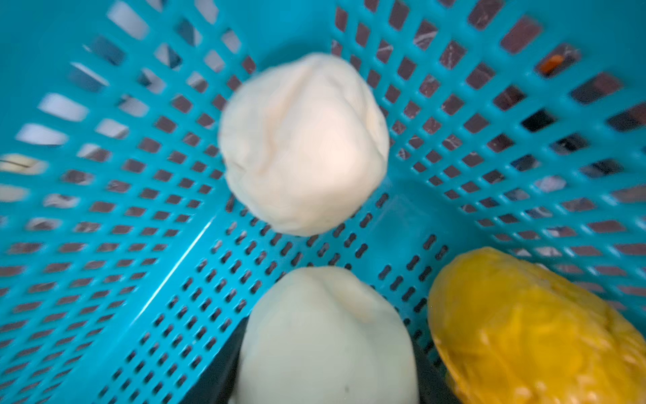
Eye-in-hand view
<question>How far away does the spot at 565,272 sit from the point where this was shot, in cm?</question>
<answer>Roughly 10.5 centimeters.</answer>
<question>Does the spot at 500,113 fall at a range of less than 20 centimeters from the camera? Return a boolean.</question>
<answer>True</answer>
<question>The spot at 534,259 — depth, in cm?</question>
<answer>Roughly 11.1 centimeters.</answer>
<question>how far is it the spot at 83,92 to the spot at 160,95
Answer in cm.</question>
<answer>Roughly 2.1 centimeters.</answer>
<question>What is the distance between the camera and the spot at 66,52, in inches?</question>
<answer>Roughly 2.5 inches.</answer>
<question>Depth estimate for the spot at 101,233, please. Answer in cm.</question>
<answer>Roughly 10.5 centimeters.</answer>
